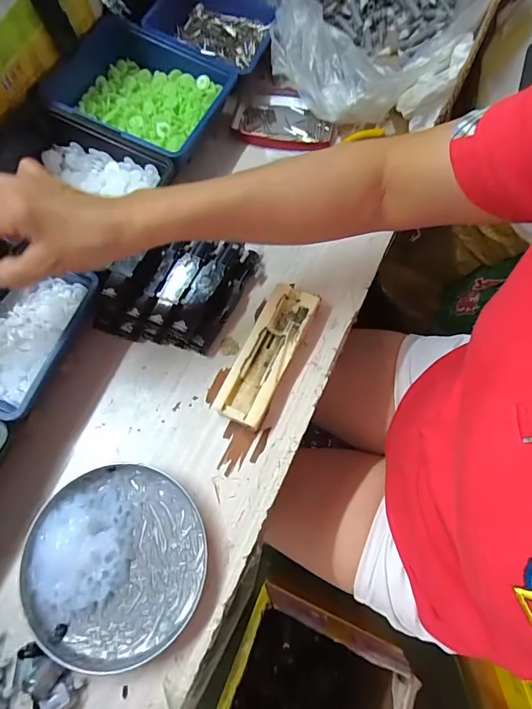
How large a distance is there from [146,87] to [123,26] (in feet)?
0.22

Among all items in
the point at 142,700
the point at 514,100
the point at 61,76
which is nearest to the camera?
the point at 514,100

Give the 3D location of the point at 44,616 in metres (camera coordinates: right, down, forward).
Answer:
(-0.173, 0.205, 0.319)

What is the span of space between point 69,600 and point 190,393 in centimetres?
18.9

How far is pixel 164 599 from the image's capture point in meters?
0.33

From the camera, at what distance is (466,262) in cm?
57.9

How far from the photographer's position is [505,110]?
24.0cm

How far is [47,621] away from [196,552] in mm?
123

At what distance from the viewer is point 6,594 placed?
33.3cm

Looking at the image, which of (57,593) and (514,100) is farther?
(57,593)

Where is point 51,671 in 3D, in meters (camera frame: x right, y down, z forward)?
(-0.159, 0.234, 0.302)

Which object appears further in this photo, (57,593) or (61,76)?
(61,76)

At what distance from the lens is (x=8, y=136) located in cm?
40.5

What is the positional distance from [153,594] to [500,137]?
0.40 metres

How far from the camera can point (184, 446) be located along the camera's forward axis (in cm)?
37.0

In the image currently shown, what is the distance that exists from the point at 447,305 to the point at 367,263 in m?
0.50

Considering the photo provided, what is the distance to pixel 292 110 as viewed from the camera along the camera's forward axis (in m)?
0.51

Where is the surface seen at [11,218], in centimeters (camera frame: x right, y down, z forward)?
(-16.1, -8.6, 25.8)

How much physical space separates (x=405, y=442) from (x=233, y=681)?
0.40 meters

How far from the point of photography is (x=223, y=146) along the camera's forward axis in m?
0.49

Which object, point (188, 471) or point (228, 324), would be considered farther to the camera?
point (228, 324)

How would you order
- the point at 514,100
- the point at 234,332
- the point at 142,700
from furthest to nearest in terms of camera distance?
the point at 234,332 → the point at 142,700 → the point at 514,100

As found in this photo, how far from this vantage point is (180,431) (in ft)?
1.23
